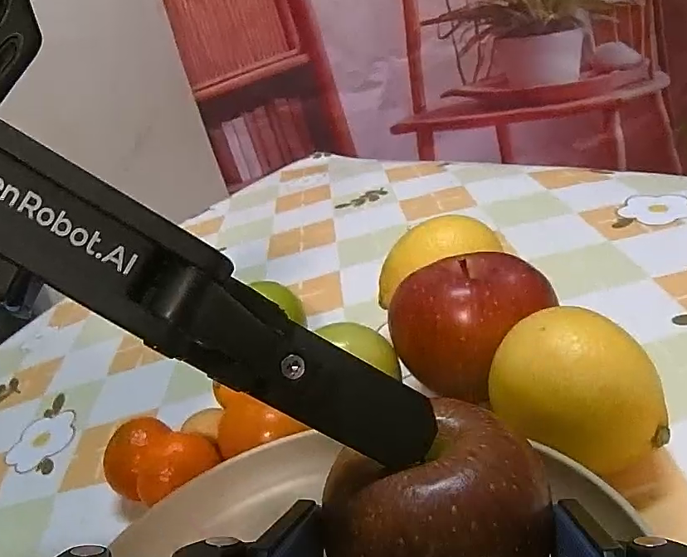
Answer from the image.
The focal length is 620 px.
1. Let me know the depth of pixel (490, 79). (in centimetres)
I'd say 89.8cm.
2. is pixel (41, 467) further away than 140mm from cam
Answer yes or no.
Yes
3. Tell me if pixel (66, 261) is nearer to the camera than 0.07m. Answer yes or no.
No
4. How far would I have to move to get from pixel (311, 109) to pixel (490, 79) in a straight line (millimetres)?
approx 273mm
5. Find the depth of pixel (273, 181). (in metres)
Estimated at 0.687m.
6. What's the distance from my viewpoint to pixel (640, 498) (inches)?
About 7.0in.
